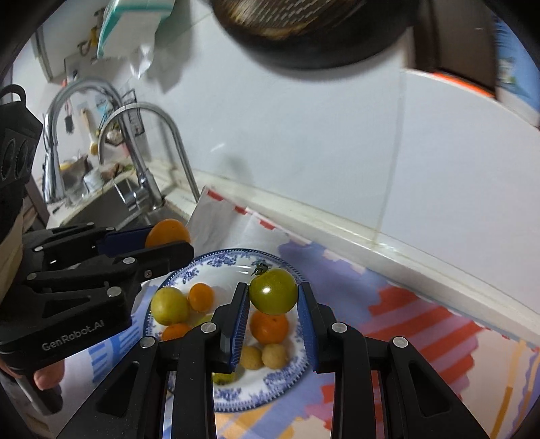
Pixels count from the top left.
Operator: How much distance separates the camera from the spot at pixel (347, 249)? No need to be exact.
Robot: about 26 centimeters
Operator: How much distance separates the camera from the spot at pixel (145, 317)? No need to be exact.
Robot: about 22 centimeters
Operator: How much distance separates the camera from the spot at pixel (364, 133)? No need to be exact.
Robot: about 17 centimeters
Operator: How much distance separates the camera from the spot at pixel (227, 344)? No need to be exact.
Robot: about 7 centimeters
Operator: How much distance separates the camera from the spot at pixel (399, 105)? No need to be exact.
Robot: about 13 centimeters
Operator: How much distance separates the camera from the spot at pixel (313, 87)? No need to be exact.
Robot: about 17 centimeters
